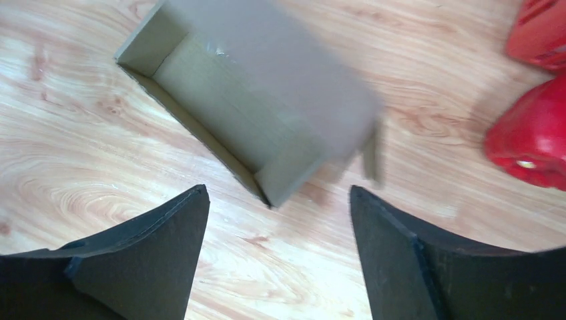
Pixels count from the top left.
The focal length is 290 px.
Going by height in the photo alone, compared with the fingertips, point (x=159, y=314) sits lower.
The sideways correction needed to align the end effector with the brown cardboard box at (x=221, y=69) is 5.1 centimeters to the left.
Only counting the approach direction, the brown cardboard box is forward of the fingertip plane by 16.0 centimeters.
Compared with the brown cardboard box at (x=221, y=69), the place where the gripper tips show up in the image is lower.
